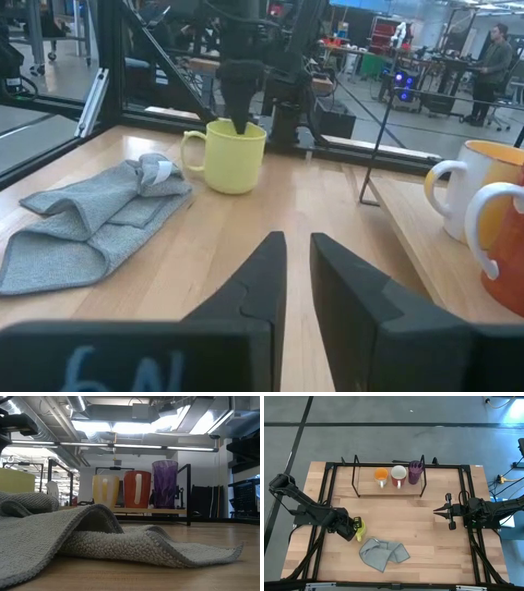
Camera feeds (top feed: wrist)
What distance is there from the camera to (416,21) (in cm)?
349.5

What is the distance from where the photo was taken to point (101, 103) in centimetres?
63.6

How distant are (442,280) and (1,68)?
0.91 meters

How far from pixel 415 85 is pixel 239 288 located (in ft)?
13.25

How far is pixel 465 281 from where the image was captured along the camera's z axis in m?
0.33

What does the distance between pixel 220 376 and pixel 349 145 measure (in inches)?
29.55

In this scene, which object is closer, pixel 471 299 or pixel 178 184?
pixel 471 299

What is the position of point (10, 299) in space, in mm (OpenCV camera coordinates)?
(-207, 86, 285)

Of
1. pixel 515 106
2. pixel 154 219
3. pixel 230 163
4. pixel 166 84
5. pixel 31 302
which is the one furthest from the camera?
pixel 515 106

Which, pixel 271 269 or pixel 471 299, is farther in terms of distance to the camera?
pixel 471 299

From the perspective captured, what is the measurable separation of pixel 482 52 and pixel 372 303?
413.1cm

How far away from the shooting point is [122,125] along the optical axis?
2.364 feet

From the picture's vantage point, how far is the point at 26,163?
499mm

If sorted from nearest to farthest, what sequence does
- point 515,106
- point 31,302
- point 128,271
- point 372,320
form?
1. point 372,320
2. point 31,302
3. point 128,271
4. point 515,106

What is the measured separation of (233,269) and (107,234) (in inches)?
5.42

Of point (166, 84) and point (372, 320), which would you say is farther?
point (166, 84)

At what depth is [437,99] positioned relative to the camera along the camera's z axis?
356.8 centimetres

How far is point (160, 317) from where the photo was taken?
0.30 m

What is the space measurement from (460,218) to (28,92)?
2.835 ft

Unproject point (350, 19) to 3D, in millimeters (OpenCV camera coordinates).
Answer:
(823, -1645, 3282)

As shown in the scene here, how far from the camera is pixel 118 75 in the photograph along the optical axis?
67.0cm

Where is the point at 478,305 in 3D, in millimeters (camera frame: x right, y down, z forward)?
(186, 94, 304)

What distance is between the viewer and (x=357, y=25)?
10.752 ft
